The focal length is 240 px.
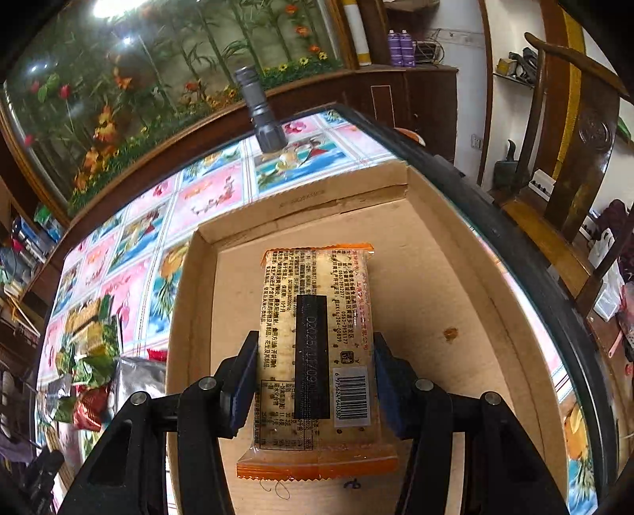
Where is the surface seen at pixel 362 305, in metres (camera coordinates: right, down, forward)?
(0.024, 0.016, 0.118)

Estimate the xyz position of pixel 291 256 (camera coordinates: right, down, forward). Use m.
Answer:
(-0.012, -0.010, 0.135)

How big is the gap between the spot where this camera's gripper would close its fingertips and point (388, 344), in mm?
48

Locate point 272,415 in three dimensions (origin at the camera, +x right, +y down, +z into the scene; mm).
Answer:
(-17, 60, 89)

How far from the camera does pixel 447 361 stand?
12.4cm

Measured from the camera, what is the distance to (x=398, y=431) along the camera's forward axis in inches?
2.53

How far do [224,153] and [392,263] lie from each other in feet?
1.294

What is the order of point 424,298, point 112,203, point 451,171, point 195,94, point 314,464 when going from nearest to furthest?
point 314,464, point 424,298, point 451,171, point 195,94, point 112,203

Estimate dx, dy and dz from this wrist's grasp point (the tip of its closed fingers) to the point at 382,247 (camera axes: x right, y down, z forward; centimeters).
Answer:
(5.3, -5.7, 5.7)

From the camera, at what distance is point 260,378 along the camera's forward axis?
0.098 m

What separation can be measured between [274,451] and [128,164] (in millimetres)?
1365

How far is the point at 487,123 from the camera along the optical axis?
0.713m

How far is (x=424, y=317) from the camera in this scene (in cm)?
14.6

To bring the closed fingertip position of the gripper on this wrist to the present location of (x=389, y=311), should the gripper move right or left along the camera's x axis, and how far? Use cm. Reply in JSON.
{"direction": "right", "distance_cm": 4.9}

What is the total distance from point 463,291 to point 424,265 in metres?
0.036

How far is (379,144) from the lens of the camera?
0.973ft

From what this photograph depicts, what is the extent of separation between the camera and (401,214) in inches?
7.94

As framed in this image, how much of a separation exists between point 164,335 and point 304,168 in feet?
0.842

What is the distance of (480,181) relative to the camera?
3.227 ft

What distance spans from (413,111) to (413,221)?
4.068 feet

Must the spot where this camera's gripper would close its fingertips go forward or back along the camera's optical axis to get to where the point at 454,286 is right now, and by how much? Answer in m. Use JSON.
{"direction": "forward", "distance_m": 0.022}

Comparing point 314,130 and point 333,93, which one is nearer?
point 314,130

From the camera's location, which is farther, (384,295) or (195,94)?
(195,94)

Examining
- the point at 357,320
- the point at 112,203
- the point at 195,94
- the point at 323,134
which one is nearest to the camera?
the point at 357,320

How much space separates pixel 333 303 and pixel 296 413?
55mm

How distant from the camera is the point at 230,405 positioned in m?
0.069

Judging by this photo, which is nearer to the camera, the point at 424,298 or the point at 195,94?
the point at 424,298
